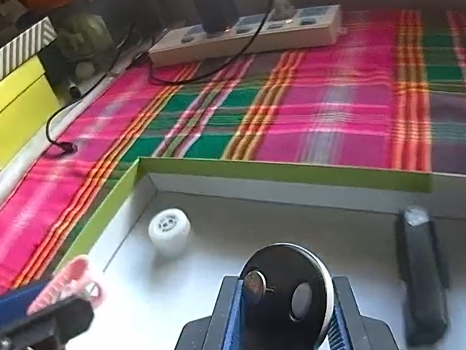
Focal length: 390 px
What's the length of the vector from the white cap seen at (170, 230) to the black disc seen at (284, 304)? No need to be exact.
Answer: The Euclidean distance from the white cap to the black disc measures 142 mm.
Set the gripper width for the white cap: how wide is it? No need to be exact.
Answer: The estimated width of the white cap is 28 mm.
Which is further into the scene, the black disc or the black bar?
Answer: Between the black disc and the black bar, the object deeper in the scene is the black bar.
